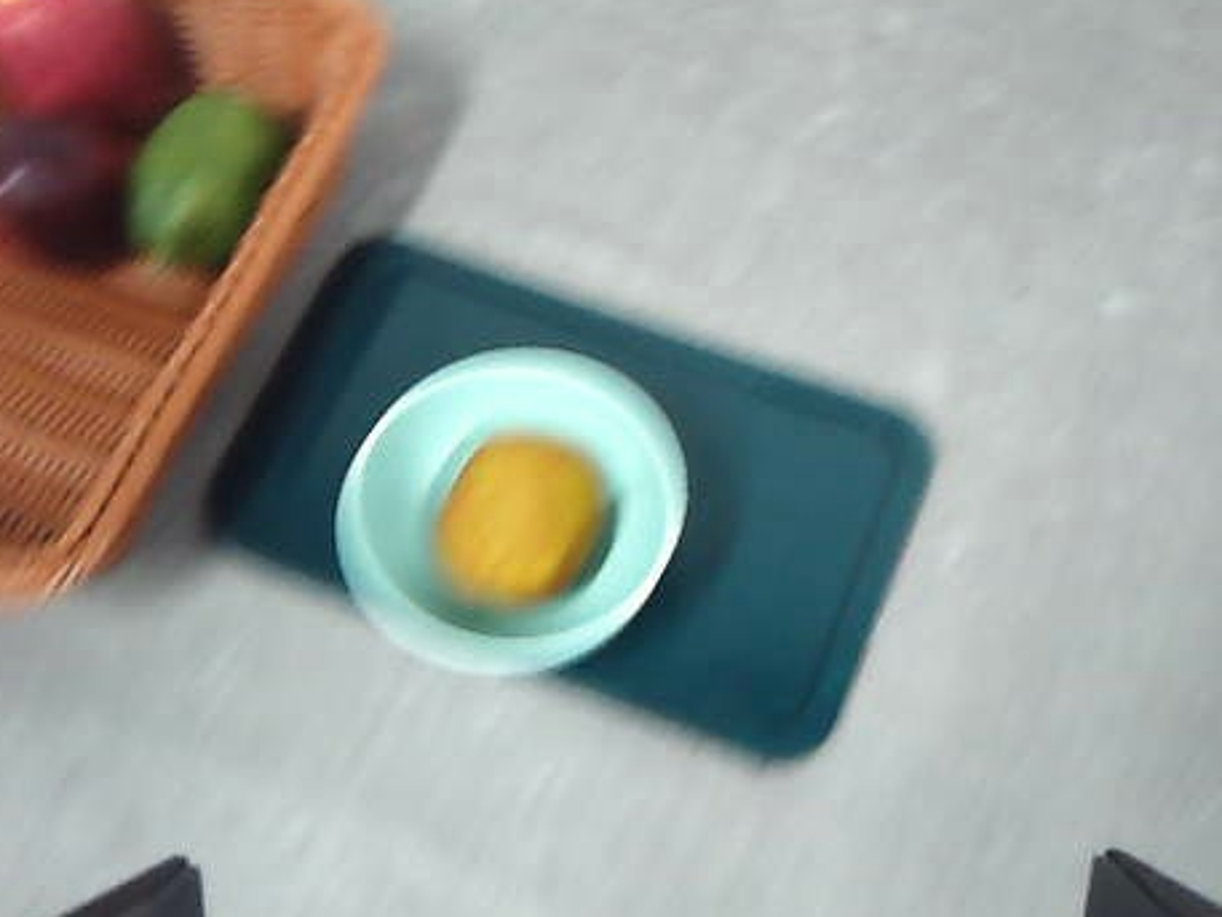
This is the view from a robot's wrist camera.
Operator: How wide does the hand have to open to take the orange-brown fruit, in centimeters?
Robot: 5.8 cm wide.
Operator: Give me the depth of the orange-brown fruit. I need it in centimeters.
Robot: It's 44.0 cm away.
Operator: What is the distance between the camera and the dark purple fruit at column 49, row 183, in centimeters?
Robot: Its depth is about 47.2 cm.
